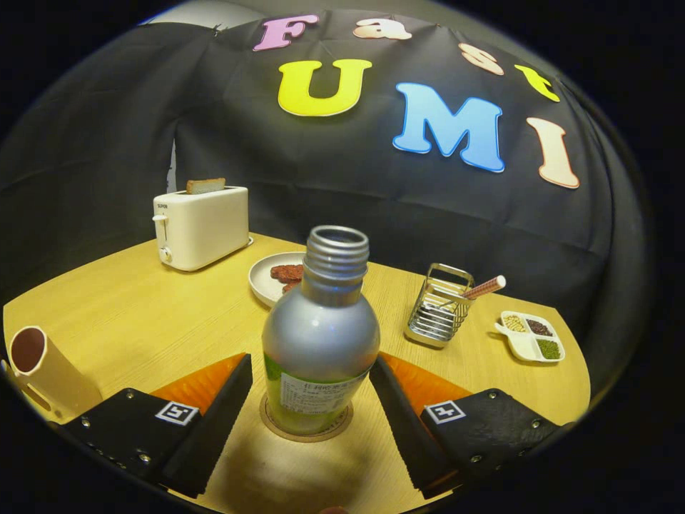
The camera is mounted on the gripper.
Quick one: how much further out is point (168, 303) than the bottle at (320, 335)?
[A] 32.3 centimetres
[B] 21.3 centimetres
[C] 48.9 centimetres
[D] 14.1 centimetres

[B] 21.3 centimetres

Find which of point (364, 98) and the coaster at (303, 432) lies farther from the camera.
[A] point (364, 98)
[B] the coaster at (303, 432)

[A] point (364, 98)

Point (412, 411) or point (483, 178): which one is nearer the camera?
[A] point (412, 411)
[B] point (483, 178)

[A] point (412, 411)

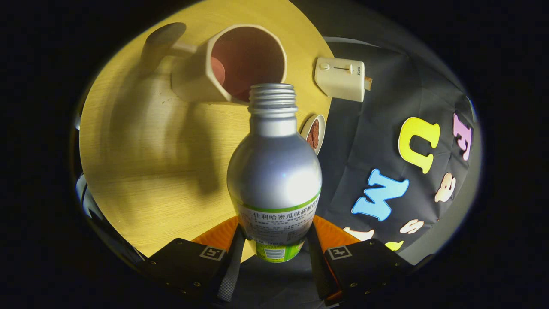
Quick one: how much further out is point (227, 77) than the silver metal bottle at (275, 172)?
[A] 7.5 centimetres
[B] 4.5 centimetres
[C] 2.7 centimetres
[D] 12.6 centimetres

[D] 12.6 centimetres

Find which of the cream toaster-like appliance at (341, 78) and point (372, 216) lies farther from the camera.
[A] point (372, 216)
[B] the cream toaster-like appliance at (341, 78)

[A] point (372, 216)

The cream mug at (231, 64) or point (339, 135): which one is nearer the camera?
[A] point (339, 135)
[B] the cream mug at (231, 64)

[B] the cream mug at (231, 64)

